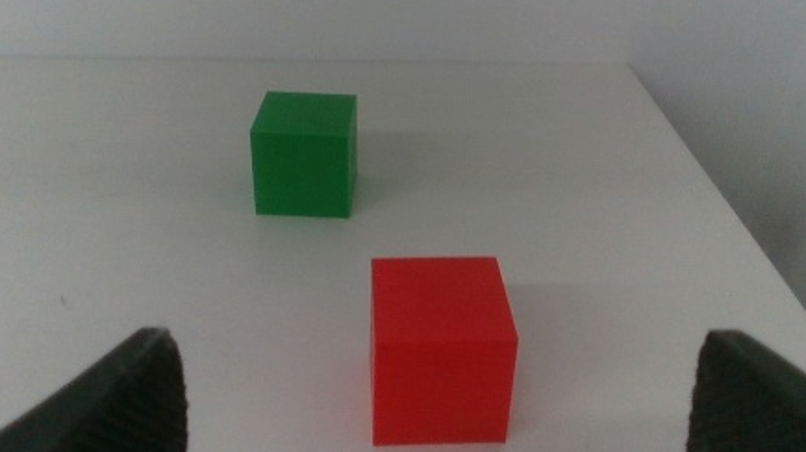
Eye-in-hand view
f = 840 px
Prompt: If someone viewed this photo upside down, would the red cube at pixel (441, 351) look lower than the green cube at pixel (304, 152) to them?
Response: No

Prompt: With two side-by-side cameras at this spot, which would have the smaller pixel offset between views: the red cube at pixel (441, 351) or the green cube at pixel (304, 152)?
Response: The green cube

Prompt: Suppose the red cube at pixel (441, 351) stays put and the green cube at pixel (304, 152) is blown toward it. Would the green cube at pixel (304, 152) drift to the right in the photo?
Response: Yes

Prompt: Of the two ends of the x-interval covering the red cube at pixel (441, 351) and the green cube at pixel (304, 152), which, right or left, is set by the red cube at pixel (441, 351)?
Response: Right

